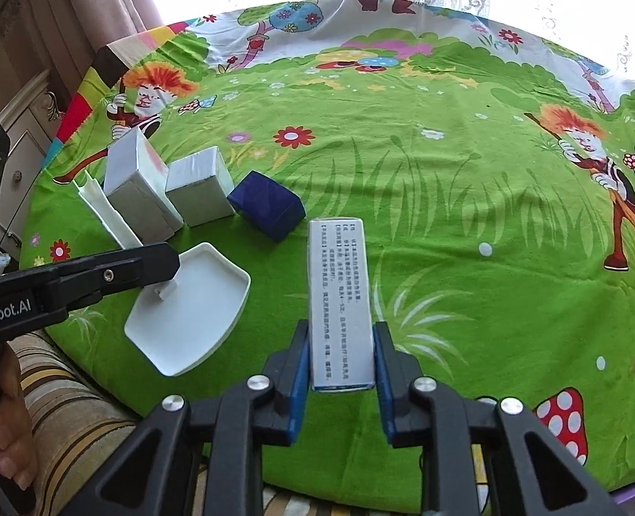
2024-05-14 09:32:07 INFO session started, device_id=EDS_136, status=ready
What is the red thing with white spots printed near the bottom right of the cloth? A mushroom
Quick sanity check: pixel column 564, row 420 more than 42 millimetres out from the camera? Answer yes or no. Yes
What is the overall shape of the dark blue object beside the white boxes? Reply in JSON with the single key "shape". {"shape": "box"}
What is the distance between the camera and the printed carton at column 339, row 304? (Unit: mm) About 111 millimetres
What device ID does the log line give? EDS_136
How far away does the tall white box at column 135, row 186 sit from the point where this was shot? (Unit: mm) About 163 millimetres
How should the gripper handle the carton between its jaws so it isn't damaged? Hold it by its two sides with gentle, even pressure so the carton doesn't get crushed.
